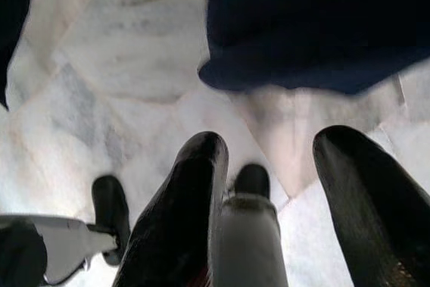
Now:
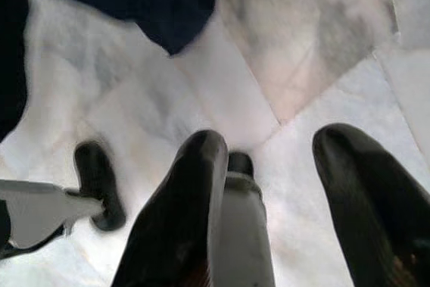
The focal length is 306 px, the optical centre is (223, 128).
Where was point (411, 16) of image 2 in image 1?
[417, 87]
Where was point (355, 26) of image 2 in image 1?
[362, 99]
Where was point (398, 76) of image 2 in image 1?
[406, 148]
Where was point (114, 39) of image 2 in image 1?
[123, 117]
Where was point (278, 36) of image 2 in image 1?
[285, 111]
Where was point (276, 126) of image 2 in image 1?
[286, 199]
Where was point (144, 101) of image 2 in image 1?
[155, 177]
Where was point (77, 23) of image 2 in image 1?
[86, 102]
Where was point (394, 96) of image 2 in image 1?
hidden
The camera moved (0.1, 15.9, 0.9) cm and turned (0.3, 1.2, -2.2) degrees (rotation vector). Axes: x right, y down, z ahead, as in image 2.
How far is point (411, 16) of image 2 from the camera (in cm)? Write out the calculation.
Match in image 1: (417, 87)
Lens distortion: small
Corrected for the turn = (417, 87) rotated by (-0.3, -1.2, 2.2) degrees = (409, 96)
Parallax in y = 96 − 16 = 80 px
Pixels from centre = 96 − 128 = -32 px
Depth = (focal length × move down − pixels from centre × move ahead) ÷ parallax = (306 × 15.9 − (-32) × 0.9) ÷ 80 = (4865.4 − (-28.8)) ÷ 80 = 4894.2 ÷ 80 = 61.2 cm
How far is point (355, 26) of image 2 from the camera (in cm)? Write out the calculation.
Match in image 1: (362, 99)
Lens distortion: small
Corrected for the turn = (362, 99) rotated by (-0.3, -1.2, 2.2) degrees = (355, 106)
Parallax in y = 106 − 26 = 80 px
Pixels from centre = 106 − 128 = -22 px
Depth = (focal length × move down − pixels from centre × move ahead) ÷ parallax = (306 × 15.9 − (-22) × 0.9) ÷ 80 = (4865.4 − (-19.8)) ÷ 80 = 4885.2 ÷ 80 = 61.1 cm
